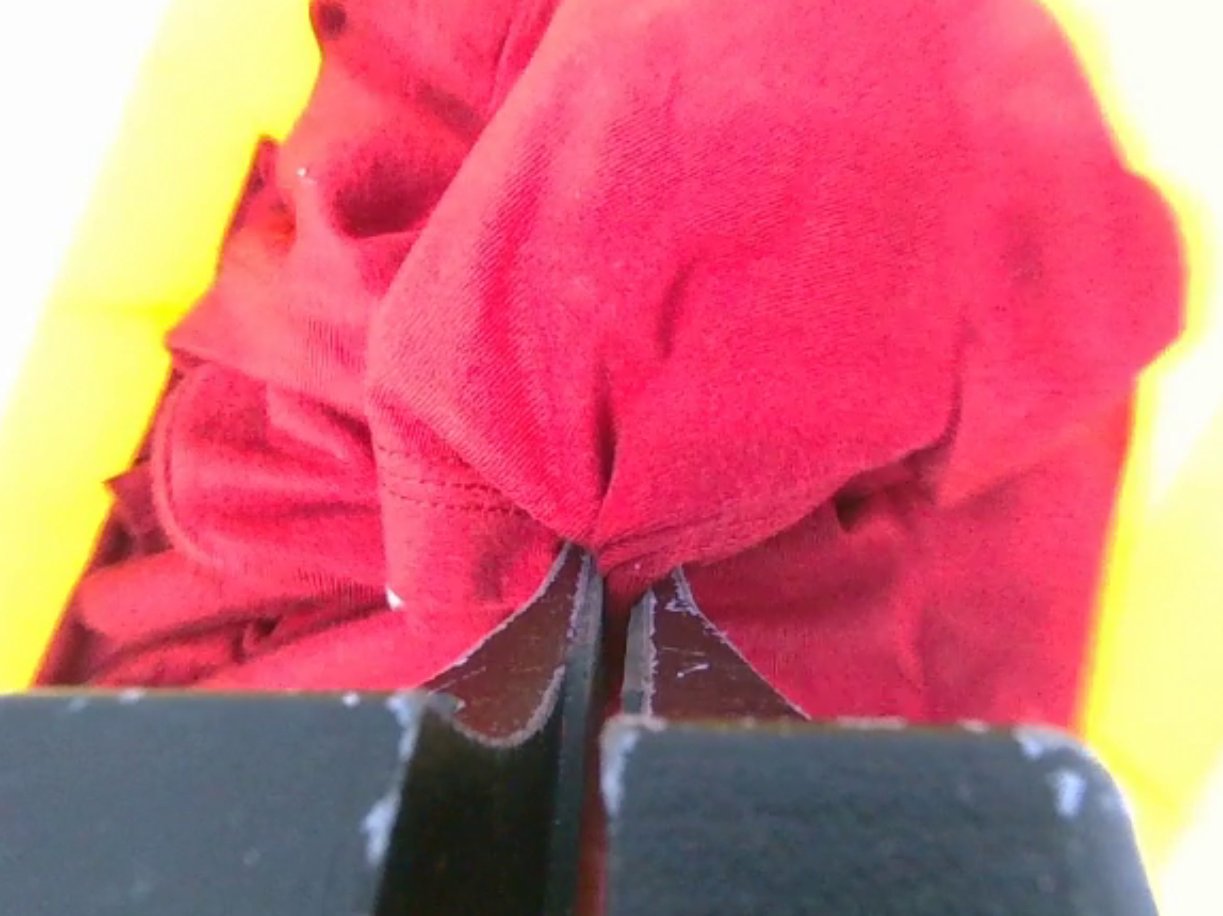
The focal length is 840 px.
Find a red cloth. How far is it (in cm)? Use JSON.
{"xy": [783, 301], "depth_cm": 12.7}
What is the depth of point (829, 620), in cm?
14.8
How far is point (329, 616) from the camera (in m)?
0.163
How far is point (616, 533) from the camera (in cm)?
12.1
